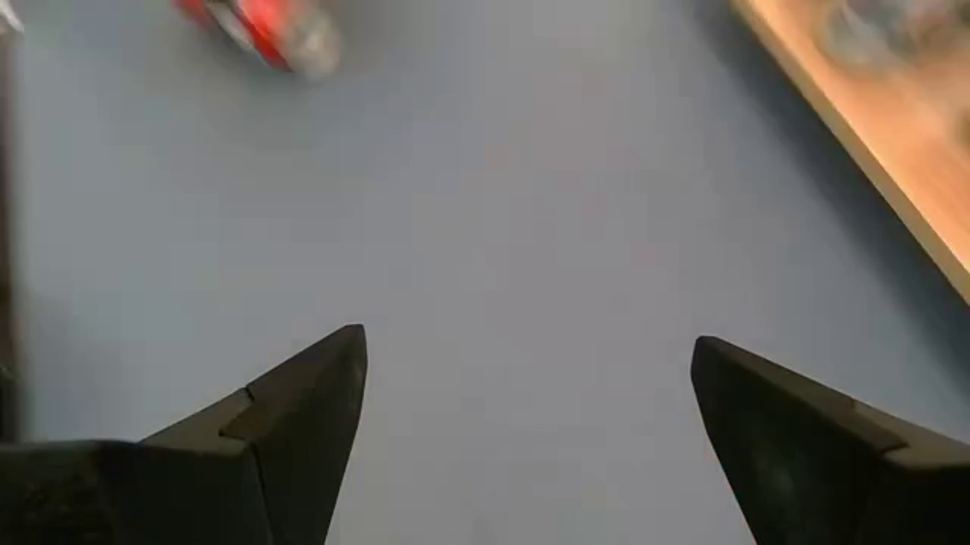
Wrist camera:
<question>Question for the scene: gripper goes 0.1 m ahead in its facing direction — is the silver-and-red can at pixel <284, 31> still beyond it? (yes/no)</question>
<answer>Yes.</answer>
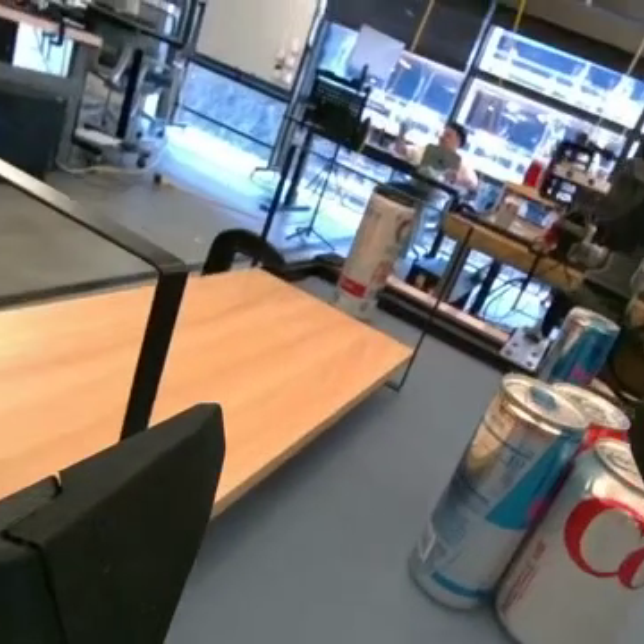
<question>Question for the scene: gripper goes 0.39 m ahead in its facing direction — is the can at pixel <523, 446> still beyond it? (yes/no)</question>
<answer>No.</answer>
